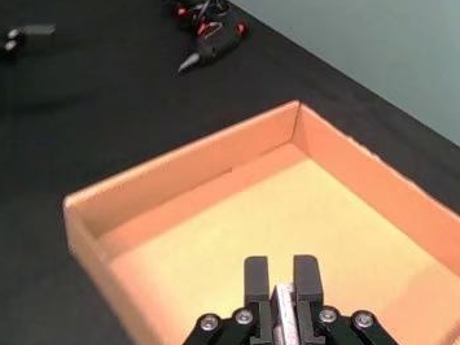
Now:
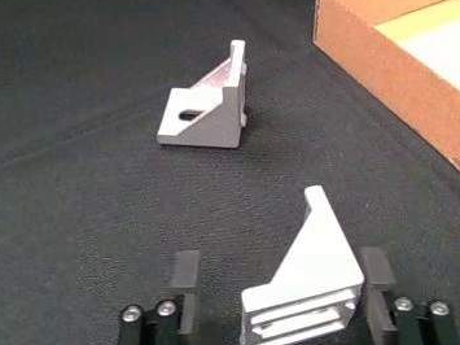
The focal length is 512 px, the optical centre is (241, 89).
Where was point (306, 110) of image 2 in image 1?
[40, 339]
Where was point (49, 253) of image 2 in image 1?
out of view
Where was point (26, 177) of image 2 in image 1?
out of view
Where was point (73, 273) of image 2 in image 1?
out of view
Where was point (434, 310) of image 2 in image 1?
on the gripper
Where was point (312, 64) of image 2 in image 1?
[62, 273]
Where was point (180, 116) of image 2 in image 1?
out of view
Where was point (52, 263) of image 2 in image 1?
out of view
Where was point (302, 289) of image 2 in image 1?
out of view
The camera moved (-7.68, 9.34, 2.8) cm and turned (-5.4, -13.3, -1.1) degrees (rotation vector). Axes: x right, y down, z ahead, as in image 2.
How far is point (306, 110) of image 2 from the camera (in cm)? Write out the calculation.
Match in image 1: (40, 339)
Lens distortion: small
Corrected for the turn = (40, 339) rotated by (5.4, 13.3, 1.1) degrees = (169, 267)
Disparity in y = 267 - 110 = 157 px
Pixels from centre = 267 - 89 = 178 px
Depth = (focal length * move down - pixels from centre * move ahead) / disparity = (512 * 9.34 - 178 * 2.8) / 157 = (4782.08 - 498.4) / 157 = 4283.68 / 157 = 27.3 cm
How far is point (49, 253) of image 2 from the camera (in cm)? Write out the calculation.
Match in image 1: out of view, so can't triangulate
Depth: about 20.4 cm
